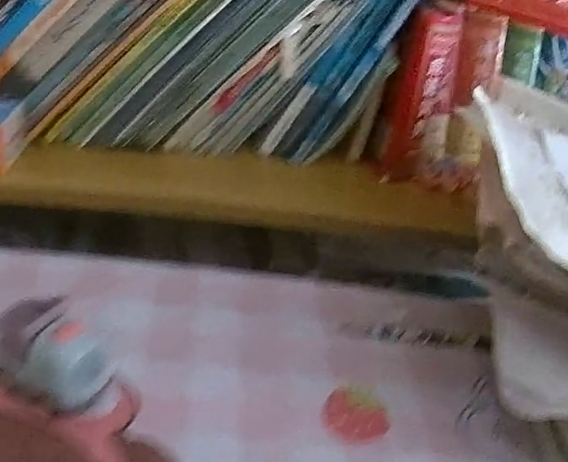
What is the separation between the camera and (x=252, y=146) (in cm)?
50.1

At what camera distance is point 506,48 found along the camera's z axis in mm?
522

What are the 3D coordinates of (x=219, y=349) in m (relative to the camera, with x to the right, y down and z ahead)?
(-0.036, 0.067, 0.352)

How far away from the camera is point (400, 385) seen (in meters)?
0.355

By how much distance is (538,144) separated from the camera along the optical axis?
0.374m

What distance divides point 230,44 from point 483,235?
217 mm

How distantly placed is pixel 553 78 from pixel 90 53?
0.365m

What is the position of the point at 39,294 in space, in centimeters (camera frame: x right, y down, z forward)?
(-15.1, 3.8, 36.7)

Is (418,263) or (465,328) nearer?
(465,328)

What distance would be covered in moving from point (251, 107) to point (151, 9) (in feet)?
0.340

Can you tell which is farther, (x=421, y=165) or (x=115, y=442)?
(x=421, y=165)

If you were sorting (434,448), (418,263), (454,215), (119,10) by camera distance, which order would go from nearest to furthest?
(434,448)
(119,10)
(454,215)
(418,263)

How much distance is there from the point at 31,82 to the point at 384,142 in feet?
0.902

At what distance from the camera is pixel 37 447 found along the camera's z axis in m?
0.265

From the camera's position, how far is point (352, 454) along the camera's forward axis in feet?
0.990

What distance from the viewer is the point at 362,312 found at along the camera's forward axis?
41.0 centimetres

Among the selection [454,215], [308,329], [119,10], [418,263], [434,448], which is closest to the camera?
[434,448]

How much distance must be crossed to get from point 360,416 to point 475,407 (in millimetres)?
77

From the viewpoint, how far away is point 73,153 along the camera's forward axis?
45.8 centimetres

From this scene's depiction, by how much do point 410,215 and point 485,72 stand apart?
154 millimetres

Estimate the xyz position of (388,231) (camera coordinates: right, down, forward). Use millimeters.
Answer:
(75, -1, 448)

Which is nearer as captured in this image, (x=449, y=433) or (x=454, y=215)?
(x=449, y=433)

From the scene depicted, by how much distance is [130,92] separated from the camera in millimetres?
452
